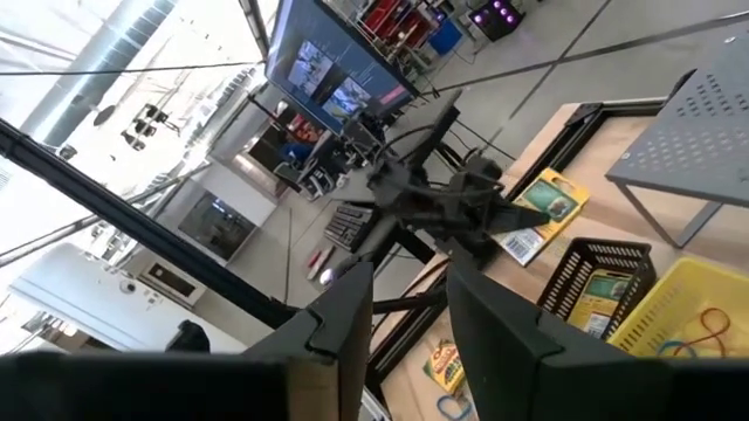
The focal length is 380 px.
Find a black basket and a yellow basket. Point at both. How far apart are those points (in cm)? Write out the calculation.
Black basket: pixel (620, 256), depth ≈ 49.5 cm
Yellow basket: pixel (698, 287), depth ≈ 41.5 cm
Difference across the image ≈ 4.2 cm
Depth difference = 49.5 - 41.5 = 8.0 cm
Distance = √(difference across the image² + depth difference²) = √(4.2² + 8.0²) = 9.0 cm
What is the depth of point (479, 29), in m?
4.772
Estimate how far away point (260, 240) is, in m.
5.048
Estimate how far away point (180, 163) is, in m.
4.448
